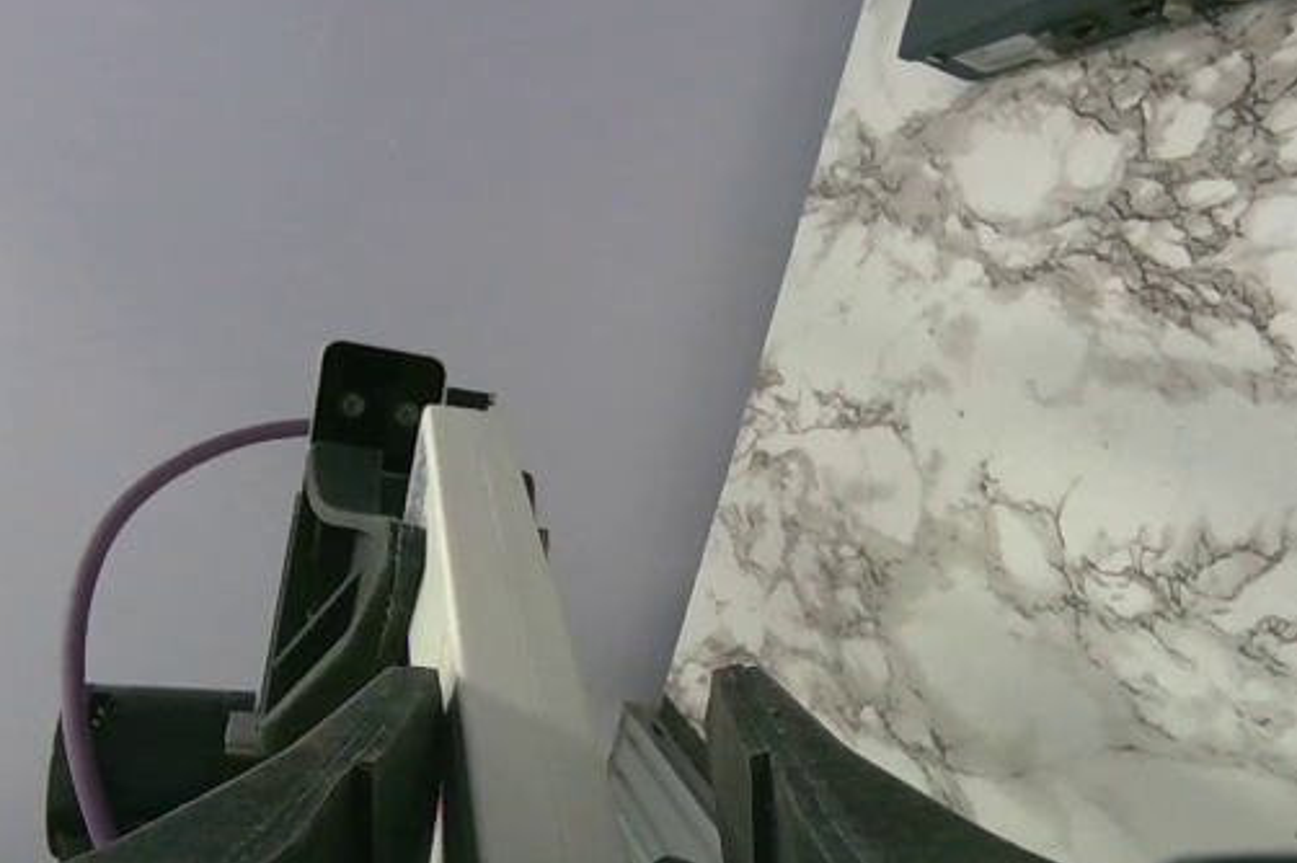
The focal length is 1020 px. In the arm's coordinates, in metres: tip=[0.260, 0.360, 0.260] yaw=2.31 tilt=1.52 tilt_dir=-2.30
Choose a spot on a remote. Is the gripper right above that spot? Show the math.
Remote: at (512, 737)
Where the gripper would land: (577, 692)
Gap right in the picture ~ 0.003 m
Gap up in the picture ~ -0.010 m
Picture right, in the arm's axes = (cos(yaw), sin(yaw)) = (cos(2.31), sin(2.31)) = (-0.674, 0.739)
Picture up, in the arm's axes = (-sin(yaw), cos(yaw)) = (-0.739, -0.674)
Move = gap right * picture right + gap up * picture up = 0.003 * (-0.674, 0.739) + (-0.010) * (-0.739, -0.674) = (0.005, 0.009) m
Target = tip + move = (0.260, 0.360) + (0.005, 0.009) = (0.265, 0.369) m
Length of the move = sqrt(0.005**2 + 0.009**2) = 0.010 m
Lined up (within 0.02 m)? 0.010 < 0.02, so yes
